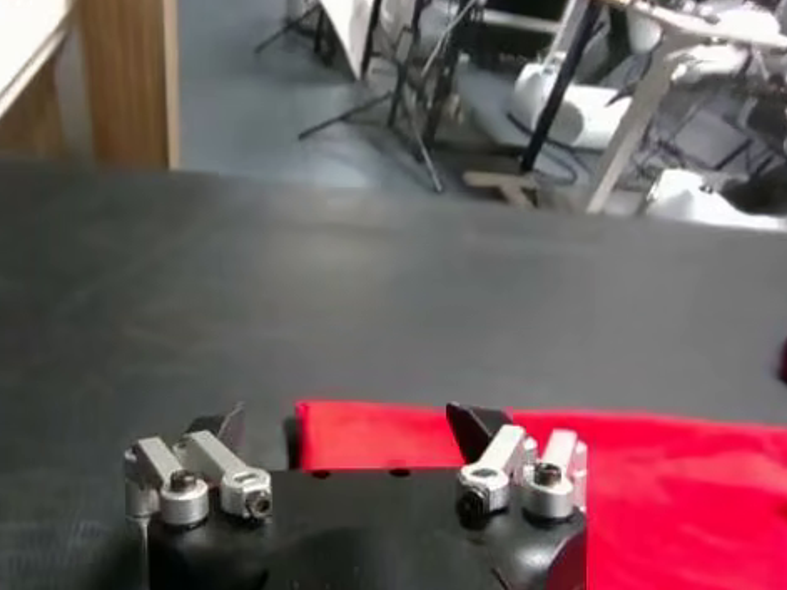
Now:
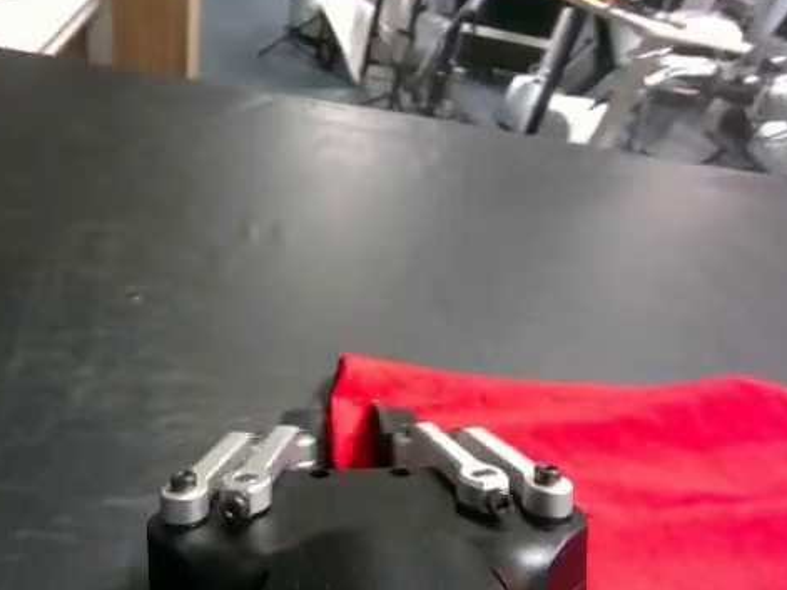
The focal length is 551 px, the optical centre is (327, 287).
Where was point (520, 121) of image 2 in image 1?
[531, 115]
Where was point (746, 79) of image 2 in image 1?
[786, 77]
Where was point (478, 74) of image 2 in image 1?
[484, 61]
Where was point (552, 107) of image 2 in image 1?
[566, 100]
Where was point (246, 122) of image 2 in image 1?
[219, 238]
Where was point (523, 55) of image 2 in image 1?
[532, 40]
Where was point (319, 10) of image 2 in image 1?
[317, 2]
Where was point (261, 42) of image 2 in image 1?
[257, 38]
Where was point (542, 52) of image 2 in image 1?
[552, 36]
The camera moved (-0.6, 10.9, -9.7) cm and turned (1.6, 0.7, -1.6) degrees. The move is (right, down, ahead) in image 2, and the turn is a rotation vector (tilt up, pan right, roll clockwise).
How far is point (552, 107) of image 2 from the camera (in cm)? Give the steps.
Match in image 1: (566, 100)
Lens distortion: small
Without the rotation = (566, 100) rotated by (-1.6, -0.7, 1.6) degrees = (561, 124)
Shift in y = 124 − 107 = 17 px
Pixels from centre = 124 − 287 = -163 px
Depth = (focal length × move down − pixels from centre × move ahead) / shift = (551 × 10.9 − (-163) × (-9.7)) / 17 = (6005.9 − 1581.1) / 17 = 4424.8 / 17 = 260.3 cm
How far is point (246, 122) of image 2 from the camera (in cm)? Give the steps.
Match in image 1: (219, 238)
Lens distortion: small
Without the rotation = (219, 238) rotated by (-1.6, -0.7, 1.6) degrees = (213, 250)
Shift in y = 250 − 122 = 128 px
Pixels from centre = 250 − 287 = -37 px
Depth = (focal length × move down − pixels from centre × move ahead) / shift = (551 × 10.9 − (-37) × (-9.7)) / 128 = (6005.9 − 358.9) / 128 = 5647 / 128 = 44.1 cm
